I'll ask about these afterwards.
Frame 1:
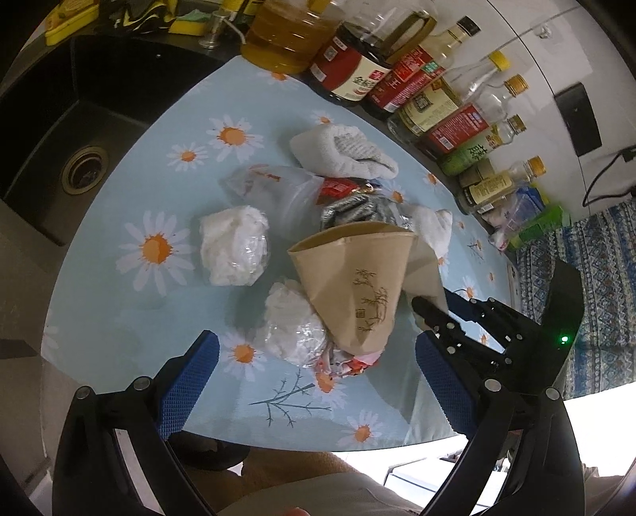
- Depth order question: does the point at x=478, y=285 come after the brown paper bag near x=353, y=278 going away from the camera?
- yes
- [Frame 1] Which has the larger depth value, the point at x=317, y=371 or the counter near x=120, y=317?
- the point at x=317, y=371
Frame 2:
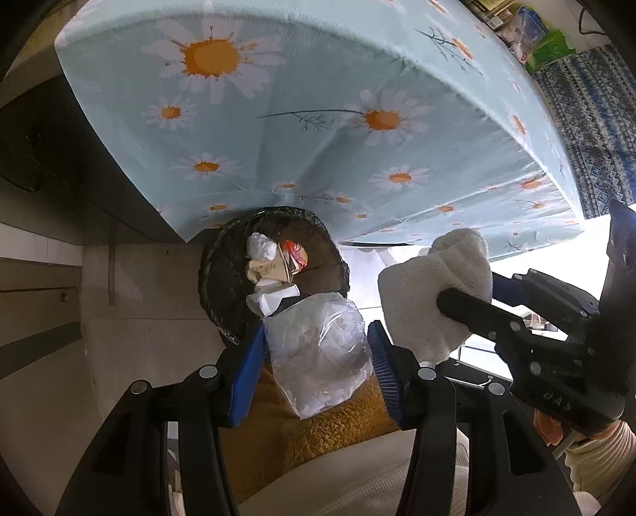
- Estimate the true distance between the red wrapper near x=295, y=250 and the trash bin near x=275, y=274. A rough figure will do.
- 58 millimetres
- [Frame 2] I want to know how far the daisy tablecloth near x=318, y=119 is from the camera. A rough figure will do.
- 134 millimetres
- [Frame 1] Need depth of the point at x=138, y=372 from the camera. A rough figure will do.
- 127 millimetres
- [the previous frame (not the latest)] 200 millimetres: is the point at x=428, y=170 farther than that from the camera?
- yes
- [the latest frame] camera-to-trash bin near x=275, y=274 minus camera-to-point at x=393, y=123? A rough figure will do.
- 321 millimetres
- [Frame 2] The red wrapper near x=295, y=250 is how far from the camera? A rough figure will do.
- 458 millimetres
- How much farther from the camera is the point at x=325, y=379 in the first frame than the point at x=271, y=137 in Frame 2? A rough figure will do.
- 42 millimetres
